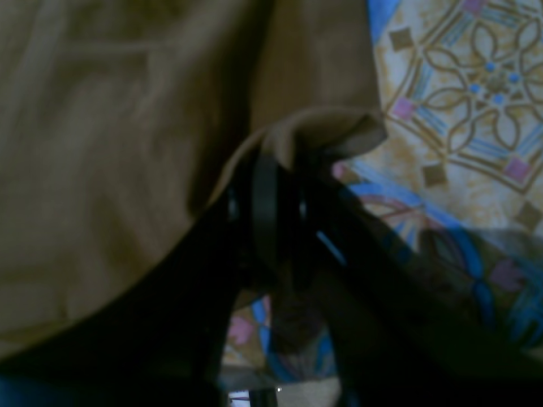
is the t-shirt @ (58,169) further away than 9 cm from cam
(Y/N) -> Y
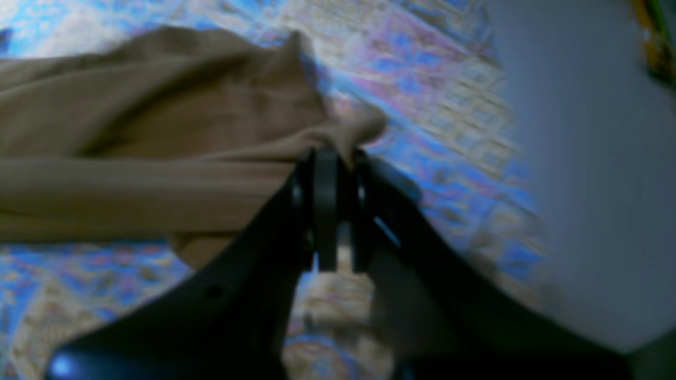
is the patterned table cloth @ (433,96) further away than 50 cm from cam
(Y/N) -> N
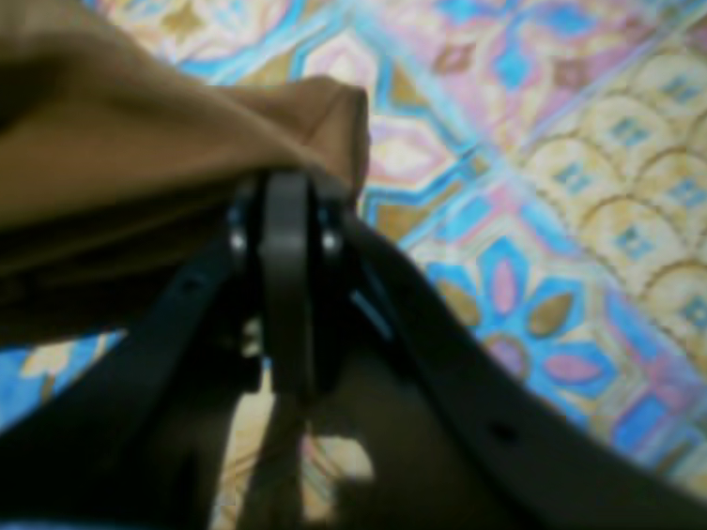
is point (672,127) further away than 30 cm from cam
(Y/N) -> N
